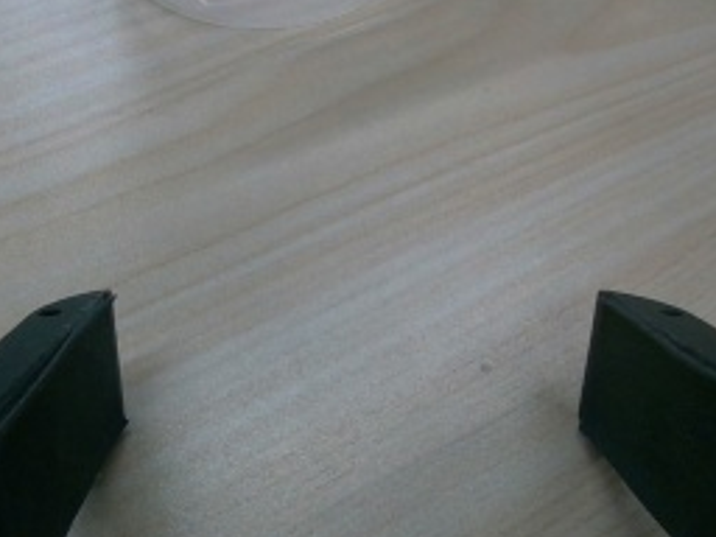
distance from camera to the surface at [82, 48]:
143 mm
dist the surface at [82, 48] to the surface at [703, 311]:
147 mm
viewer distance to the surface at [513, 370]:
111 mm
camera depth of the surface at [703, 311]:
121 mm
